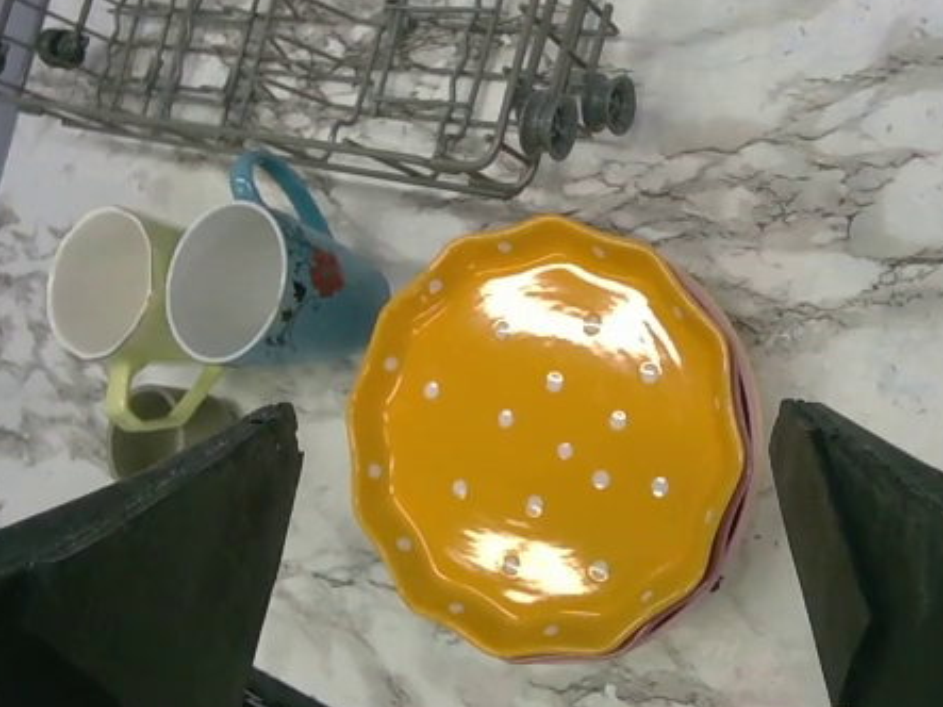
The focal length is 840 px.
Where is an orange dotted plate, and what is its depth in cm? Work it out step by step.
Position in the image: (546, 435)
Opposite edges: (477, 643), (612, 237)
Size in pixels = √((612 − 477)² + (643 − 237)²) = 428 px
Real size ≈ 19.0 cm
Depth = focal length × real size ÷ size in pixels = 840 × 19.0 ÷ 428 = 37.3 cm
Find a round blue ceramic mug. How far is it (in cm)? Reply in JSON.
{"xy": [233, 265], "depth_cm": 44.0}
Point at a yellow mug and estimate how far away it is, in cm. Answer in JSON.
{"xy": [109, 269], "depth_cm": 46.0}
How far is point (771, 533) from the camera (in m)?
0.38
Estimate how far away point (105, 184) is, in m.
0.63
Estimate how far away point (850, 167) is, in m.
0.39
